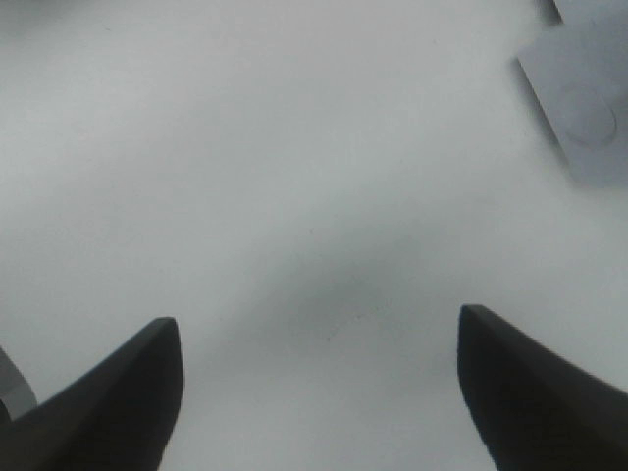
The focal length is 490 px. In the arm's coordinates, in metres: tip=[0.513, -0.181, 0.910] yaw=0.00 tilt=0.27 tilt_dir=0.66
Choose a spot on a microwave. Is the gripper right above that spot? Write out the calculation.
Microwave: pixel (579, 108)
Spot straight below the gripper: (254, 230)
Gap right in the picture ≈ 0.157 m
Gap up in the picture ≈ 0.067 m
Picture right, in the arm's axes = (cos(yaw), sin(yaw)) = (cos(0.00), sin(0.00)) = (1.000, 0.000)
Picture up, in the arm's axes = (-sin(yaw), cos(yaw)) = (0.000, 1.000)
Move = gap right · picture right + gap up · picture up = 0.157 · (1.000, 0.000) + 0.067 · (0.000, 1.000) = (0.157, 0.067) m
New position = tip + move = (0.513, -0.181) + (0.157, 0.067) = (0.670, -0.114) m
Distance to move = √(0.157² + 0.067²) = 0.171 m
Lined up (within 0.02 m)? 0.171 ≥ 0.02, so no
